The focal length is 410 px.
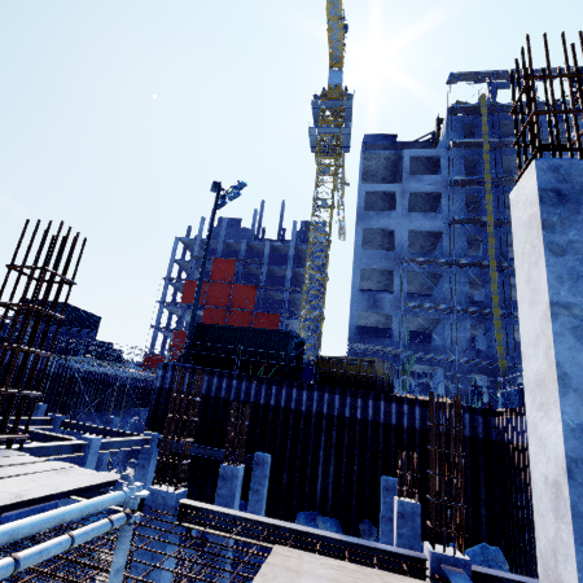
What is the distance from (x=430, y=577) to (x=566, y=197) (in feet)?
19.9

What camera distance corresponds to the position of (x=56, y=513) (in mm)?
1785

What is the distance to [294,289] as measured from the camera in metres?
62.7

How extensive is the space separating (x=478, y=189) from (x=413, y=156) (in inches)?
264

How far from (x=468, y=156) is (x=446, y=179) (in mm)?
3258

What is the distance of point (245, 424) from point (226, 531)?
546 cm

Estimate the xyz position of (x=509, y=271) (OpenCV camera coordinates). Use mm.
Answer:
(17159, -1853, 35085)

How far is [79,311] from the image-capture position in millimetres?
40221

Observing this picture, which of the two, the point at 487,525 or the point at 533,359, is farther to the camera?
the point at 487,525

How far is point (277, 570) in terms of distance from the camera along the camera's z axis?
5.45 metres

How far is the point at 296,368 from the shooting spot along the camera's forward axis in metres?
23.2

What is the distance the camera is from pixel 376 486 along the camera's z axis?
62.6 ft

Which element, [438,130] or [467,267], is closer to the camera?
[467,267]

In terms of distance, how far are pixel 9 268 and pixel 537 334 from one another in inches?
194

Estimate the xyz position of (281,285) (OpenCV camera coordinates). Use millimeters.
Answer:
(-1911, -1291, 68580)

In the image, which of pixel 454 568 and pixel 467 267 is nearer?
pixel 454 568

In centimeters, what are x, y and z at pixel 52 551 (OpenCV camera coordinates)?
(-102, 109, 177)

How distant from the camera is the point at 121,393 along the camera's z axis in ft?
132

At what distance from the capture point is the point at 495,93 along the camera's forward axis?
41.8 m

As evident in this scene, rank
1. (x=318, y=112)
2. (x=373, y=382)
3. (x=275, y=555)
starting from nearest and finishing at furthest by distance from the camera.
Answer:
(x=275, y=555)
(x=373, y=382)
(x=318, y=112)

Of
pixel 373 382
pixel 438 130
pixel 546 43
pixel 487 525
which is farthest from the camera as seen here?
pixel 438 130

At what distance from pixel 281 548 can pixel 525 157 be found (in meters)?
5.91

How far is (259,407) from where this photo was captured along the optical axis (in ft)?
67.1
